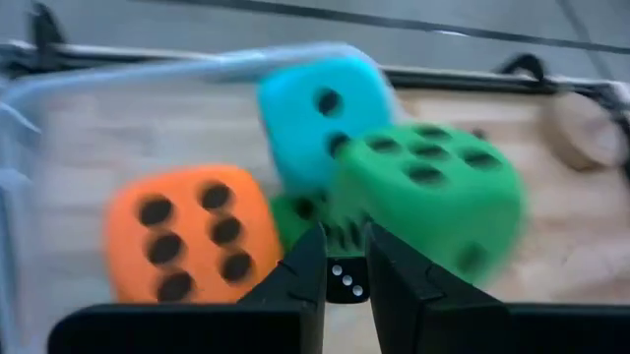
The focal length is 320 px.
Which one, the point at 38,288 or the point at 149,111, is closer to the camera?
the point at 38,288

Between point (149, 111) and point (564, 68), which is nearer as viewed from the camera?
point (149, 111)

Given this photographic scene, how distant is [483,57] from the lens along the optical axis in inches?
81.47

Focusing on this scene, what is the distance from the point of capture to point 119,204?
5.90 inches

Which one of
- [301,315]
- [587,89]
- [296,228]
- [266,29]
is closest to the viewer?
[301,315]

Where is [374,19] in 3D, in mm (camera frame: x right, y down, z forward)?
(337, -955, 1882)

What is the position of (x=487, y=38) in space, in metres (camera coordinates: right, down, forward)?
(1.166, -0.970, 2.168)

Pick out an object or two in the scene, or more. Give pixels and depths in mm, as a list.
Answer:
- large orange die (187, 241): 151 mm

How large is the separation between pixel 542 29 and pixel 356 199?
3.095 metres

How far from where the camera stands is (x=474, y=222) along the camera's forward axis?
0.449 feet

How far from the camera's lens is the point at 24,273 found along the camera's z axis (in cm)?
26.1

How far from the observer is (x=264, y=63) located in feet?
0.787

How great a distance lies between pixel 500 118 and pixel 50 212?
602mm

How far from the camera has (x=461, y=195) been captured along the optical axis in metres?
0.135

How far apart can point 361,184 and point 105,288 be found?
25.4 centimetres

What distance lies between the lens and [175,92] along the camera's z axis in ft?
1.191

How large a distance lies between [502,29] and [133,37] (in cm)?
237.0

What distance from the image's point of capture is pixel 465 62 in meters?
1.979
